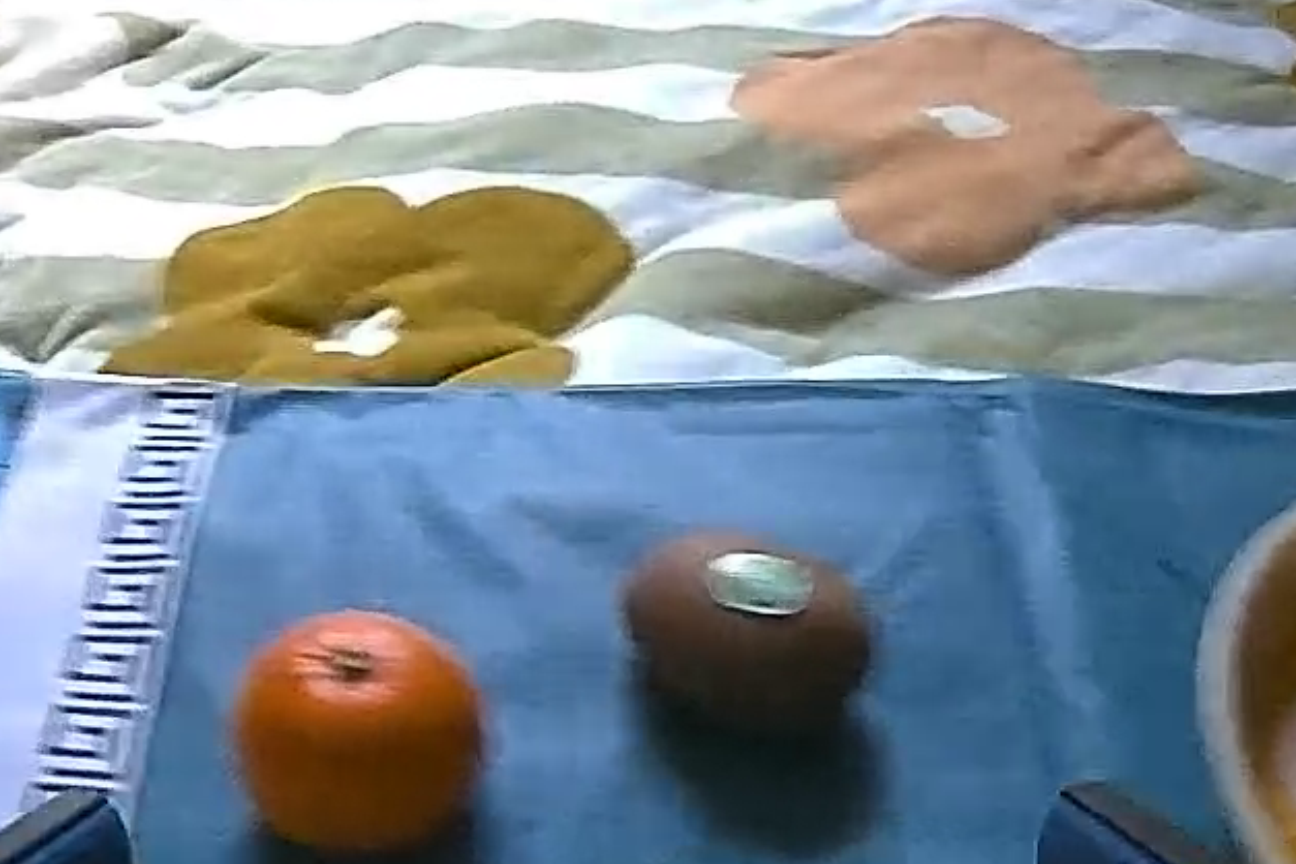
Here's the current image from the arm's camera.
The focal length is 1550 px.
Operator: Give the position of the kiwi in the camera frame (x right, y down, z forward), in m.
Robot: (0.040, 0.041, 0.360)
